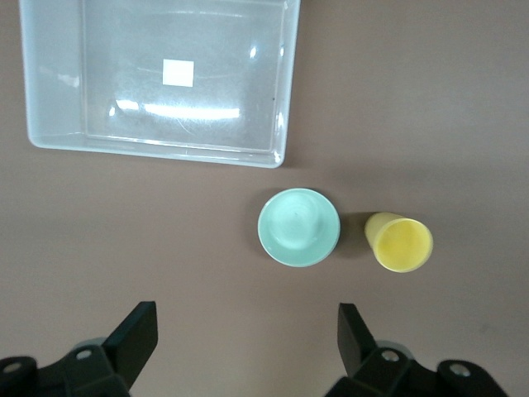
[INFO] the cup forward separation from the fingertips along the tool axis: 13in
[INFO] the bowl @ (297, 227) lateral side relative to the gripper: right
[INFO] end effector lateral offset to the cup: 8in to the right
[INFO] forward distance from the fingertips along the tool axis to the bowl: 14in
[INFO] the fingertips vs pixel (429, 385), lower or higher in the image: higher
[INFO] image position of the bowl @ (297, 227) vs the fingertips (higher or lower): higher
